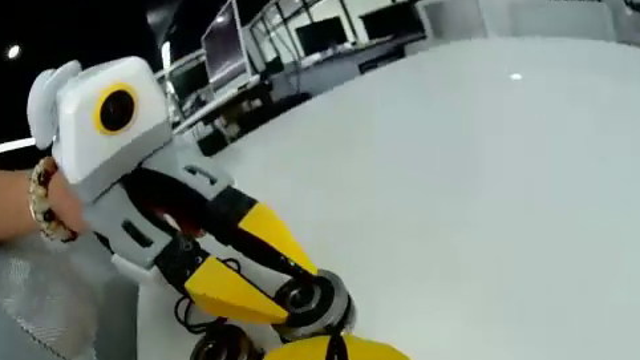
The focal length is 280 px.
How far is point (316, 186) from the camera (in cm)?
27.5
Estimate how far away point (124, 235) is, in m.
0.11
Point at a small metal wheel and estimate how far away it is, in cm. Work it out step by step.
Position in the image: (320, 304)
Edge pixels: (285, 309), (351, 297)
Size in pixels = sqrt((351 - 285)^2 + (309 - 297)^2) = 67 px
Real size ≈ 3.2 cm
Depth = focal length * real size / size in pixels = 280 * 3.2 / 67 = 13.4 cm
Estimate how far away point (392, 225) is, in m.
0.19
